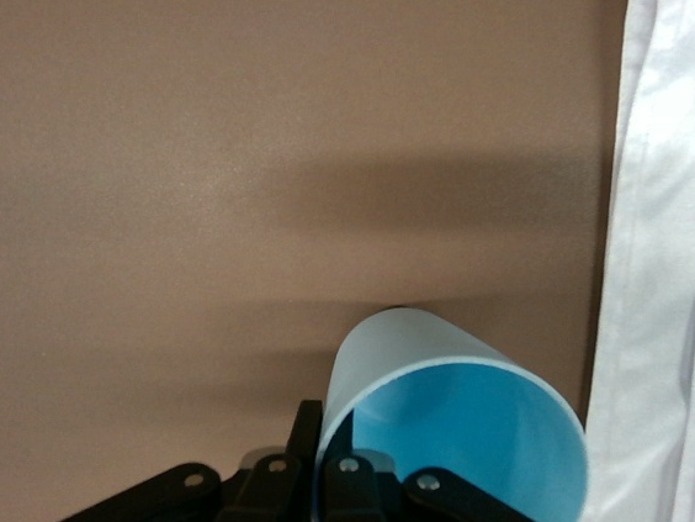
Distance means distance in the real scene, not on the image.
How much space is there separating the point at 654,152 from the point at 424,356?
0.463ft

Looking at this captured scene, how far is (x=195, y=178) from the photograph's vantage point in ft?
0.649

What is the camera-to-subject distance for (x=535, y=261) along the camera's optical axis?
0.200 metres

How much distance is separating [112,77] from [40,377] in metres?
0.133

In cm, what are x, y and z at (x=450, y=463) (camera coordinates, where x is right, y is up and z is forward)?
(4.0, -7.8, 18.3)

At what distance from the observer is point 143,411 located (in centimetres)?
21.3

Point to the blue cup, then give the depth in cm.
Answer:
(468, 436), 18.8 cm

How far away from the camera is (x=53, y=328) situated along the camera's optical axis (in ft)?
0.684

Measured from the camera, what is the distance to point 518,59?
18.9 centimetres

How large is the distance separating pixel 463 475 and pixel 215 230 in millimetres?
137

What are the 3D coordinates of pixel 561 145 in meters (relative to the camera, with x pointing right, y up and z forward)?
(0.088, 0.047, 0.193)

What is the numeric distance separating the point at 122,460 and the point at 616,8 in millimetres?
284

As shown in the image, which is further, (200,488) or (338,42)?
(338,42)

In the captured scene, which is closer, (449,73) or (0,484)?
(449,73)

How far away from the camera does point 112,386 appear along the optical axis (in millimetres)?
212

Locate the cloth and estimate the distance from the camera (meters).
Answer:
(679, 270), 0.198 meters

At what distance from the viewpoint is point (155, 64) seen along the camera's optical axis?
0.192m

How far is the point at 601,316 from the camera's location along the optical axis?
0.202 metres
